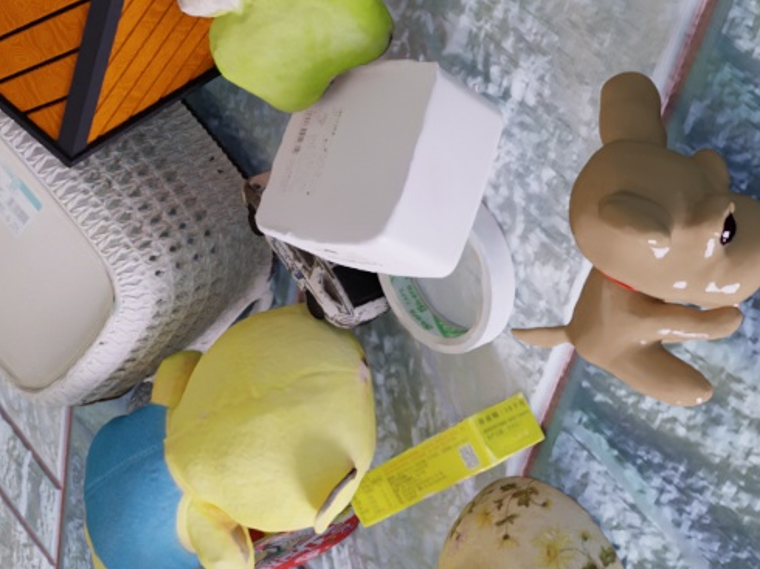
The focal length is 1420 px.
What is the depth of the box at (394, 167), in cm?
71.3
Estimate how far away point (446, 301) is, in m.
0.74
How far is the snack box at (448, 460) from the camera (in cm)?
78.9
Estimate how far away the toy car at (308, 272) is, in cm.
80.3
